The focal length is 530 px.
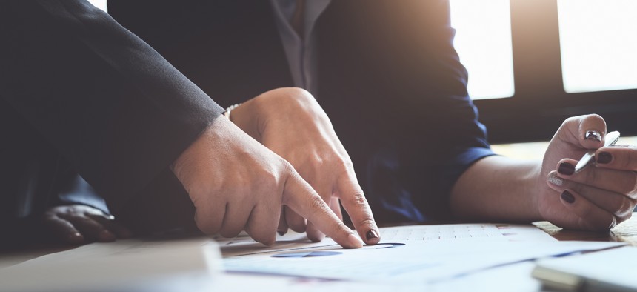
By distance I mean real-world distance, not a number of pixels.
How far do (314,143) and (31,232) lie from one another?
508 millimetres

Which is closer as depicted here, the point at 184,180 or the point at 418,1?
the point at 184,180

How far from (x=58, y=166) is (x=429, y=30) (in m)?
0.79

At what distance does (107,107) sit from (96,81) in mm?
31

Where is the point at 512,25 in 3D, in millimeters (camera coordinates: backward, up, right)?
(-1882, 426, 688)

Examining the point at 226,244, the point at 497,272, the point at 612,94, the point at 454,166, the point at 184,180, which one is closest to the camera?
the point at 497,272

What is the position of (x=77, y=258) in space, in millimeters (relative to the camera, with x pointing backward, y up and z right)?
(-539, -114, -245)

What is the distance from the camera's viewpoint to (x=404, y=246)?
0.52m

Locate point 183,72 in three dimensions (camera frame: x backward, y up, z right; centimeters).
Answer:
(-103, 14, -26)

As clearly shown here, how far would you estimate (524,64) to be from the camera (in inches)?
73.4

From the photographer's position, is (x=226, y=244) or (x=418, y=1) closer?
(x=226, y=244)

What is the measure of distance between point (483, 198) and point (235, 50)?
543mm

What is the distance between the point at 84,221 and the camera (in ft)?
2.75

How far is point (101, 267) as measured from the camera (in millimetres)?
310

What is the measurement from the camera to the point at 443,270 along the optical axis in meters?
0.33

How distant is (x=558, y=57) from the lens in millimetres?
1852

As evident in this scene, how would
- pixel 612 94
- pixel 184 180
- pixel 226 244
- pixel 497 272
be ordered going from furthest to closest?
pixel 612 94 > pixel 226 244 > pixel 184 180 > pixel 497 272

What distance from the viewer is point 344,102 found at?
3.69ft

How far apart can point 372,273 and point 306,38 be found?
2.58 ft

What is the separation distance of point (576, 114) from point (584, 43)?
0.28 meters

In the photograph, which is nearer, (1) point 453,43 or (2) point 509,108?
(1) point 453,43

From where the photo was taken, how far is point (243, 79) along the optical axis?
1.05 meters

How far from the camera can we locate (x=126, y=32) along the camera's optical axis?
597 millimetres
